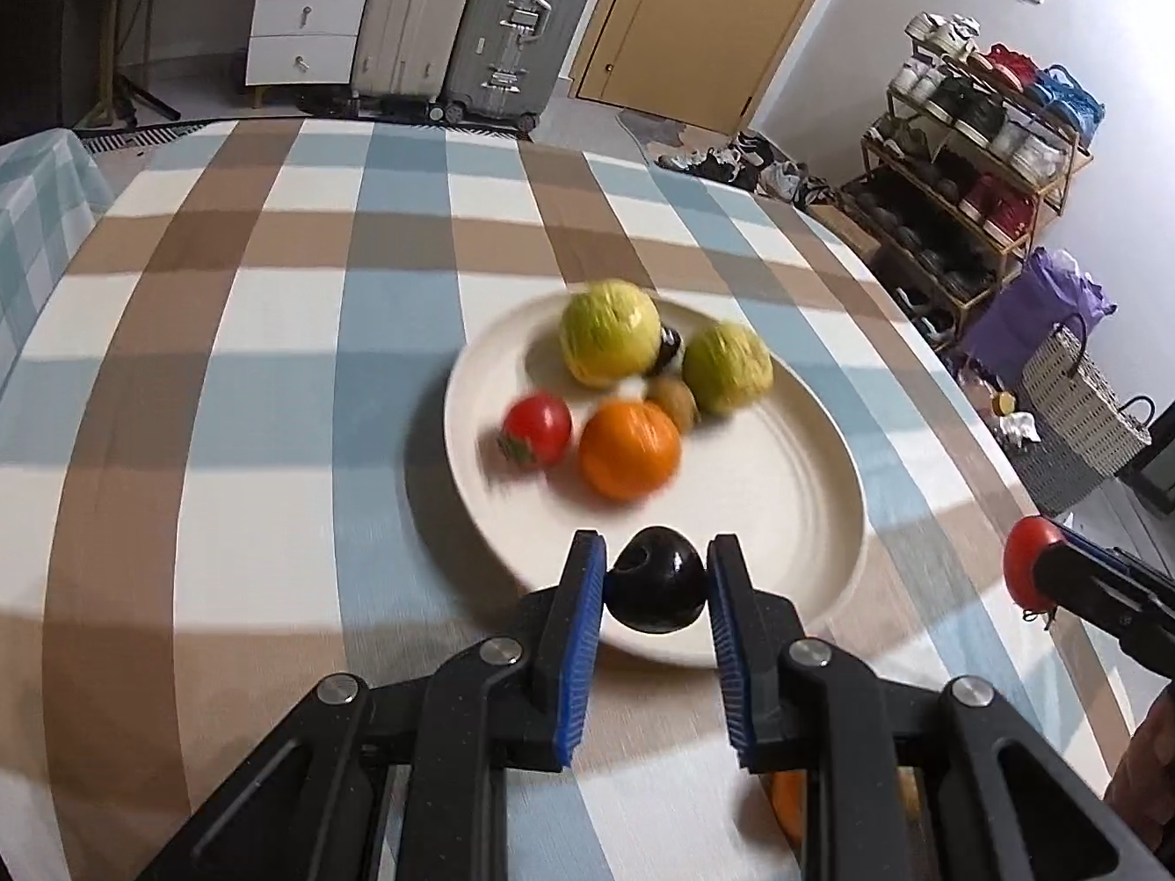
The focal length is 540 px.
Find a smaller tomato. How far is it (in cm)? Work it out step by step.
Location: (539, 430)
Edges: (518, 467), (553, 396)
Span in pixels = √((553 − 518)² + (467 − 396)²) = 79 px
True span ≈ 3.0 cm
Distance = focal length × true span / span in pixels = 540 × 3.0 / 79 = 20.5 cm
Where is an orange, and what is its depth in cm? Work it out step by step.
Location: (628, 449)
Edges: (595, 491), (662, 410)
Span in pixels = √((662 − 595)² + (491 − 410)²) = 105 px
True span ≈ 4.1 cm
Distance = focal length × true span / span in pixels = 540 × 4.1 / 105 = 21.1 cm
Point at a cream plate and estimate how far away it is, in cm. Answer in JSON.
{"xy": [811, 491], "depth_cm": 26.1}
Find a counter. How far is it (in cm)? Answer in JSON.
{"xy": [231, 404], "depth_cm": 17.1}
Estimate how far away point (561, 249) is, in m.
0.333
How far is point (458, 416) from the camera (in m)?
0.195
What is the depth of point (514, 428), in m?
0.194
